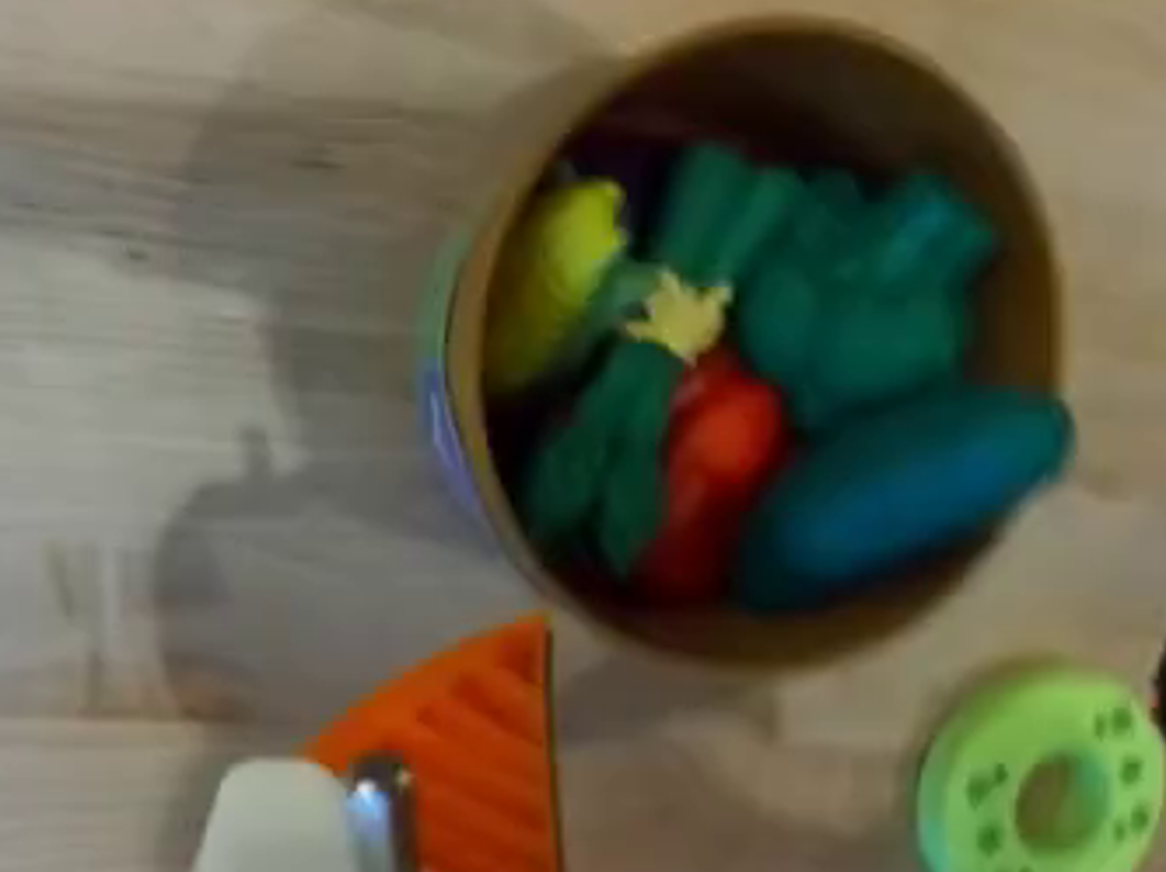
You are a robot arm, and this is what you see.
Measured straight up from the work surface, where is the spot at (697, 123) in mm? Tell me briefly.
It's 63mm up.
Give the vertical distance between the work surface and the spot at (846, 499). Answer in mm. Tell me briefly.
It's 96mm up.
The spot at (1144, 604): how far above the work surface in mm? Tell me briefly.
It's 0mm up.
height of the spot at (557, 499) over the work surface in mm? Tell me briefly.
Its height is 81mm.
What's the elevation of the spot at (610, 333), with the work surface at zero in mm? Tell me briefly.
Its height is 73mm.
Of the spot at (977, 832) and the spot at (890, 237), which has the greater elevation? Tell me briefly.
The spot at (890, 237) is higher.
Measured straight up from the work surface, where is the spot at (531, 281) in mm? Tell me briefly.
It's 81mm up.
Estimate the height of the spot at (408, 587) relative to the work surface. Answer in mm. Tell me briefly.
Its height is 0mm.
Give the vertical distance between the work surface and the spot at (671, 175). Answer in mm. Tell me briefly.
It's 70mm up.
